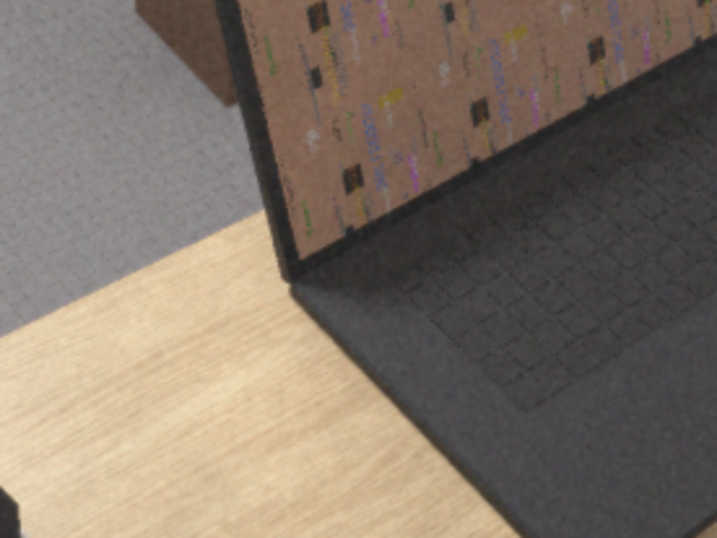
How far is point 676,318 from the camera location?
0.931 m

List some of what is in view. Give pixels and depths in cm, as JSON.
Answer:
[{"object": "laptop", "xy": [567, 149], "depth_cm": 100.4}]

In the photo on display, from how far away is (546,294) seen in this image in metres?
0.929

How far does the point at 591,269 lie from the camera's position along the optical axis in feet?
3.100

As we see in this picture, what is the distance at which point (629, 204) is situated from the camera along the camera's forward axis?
0.982 meters

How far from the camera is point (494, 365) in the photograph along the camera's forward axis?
893mm

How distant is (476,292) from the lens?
925 mm

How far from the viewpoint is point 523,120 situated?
3.247ft

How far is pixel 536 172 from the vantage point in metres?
0.989
